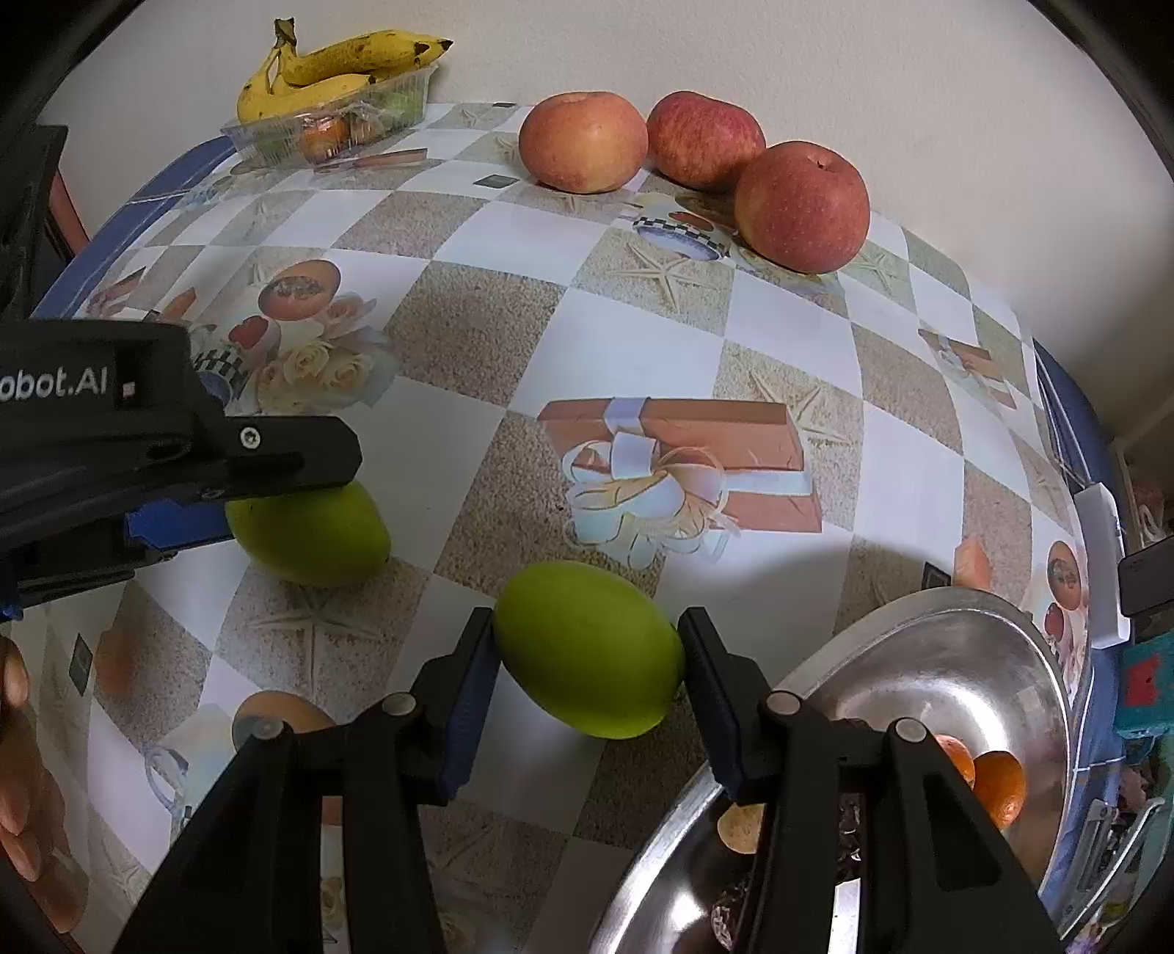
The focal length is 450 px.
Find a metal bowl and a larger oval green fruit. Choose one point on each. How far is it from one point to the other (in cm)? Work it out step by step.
Metal bowl: pixel (947, 657), depth ≈ 12.1 cm
Larger oval green fruit: pixel (588, 647), depth ≈ 9.6 cm
Difference across the image ≈ 13.8 cm
Depth difference = 12.1 - 9.6 = 2.5 cm
Total distance = √(difference across the image² + depth difference²) = √(13.8² + 2.5²) = 14.0 cm
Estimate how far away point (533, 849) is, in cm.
10.5
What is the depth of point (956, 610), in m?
0.11
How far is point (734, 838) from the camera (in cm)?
9.7
